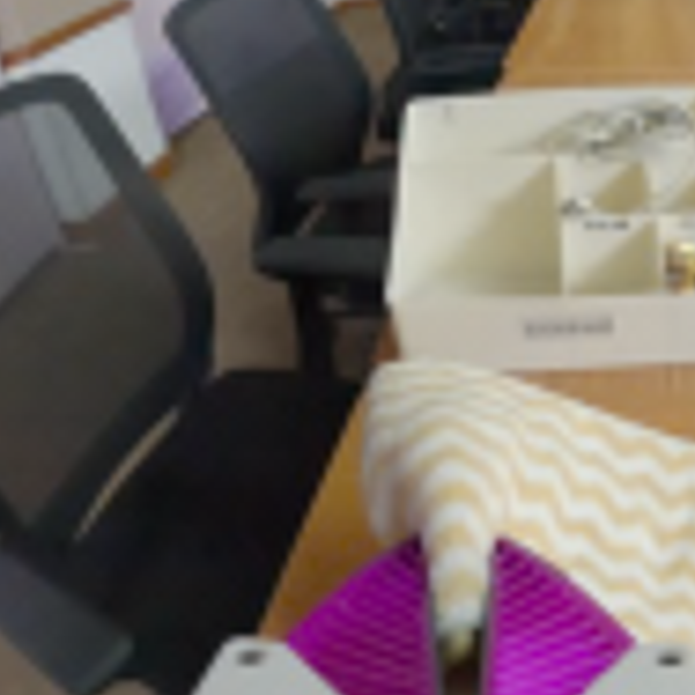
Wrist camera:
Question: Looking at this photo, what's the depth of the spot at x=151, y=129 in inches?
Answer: approx. 107.5 inches

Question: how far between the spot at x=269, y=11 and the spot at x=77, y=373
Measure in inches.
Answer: approx. 31.3 inches

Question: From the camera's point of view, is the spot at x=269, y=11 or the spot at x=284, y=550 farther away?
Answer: the spot at x=269, y=11

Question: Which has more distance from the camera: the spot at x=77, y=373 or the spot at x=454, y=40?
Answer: the spot at x=454, y=40

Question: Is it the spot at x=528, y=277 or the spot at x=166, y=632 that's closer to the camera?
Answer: the spot at x=528, y=277

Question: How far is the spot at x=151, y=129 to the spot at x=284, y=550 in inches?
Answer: approx. 98.4 inches

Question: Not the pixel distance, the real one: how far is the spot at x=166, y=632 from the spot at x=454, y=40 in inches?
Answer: approx. 74.3 inches

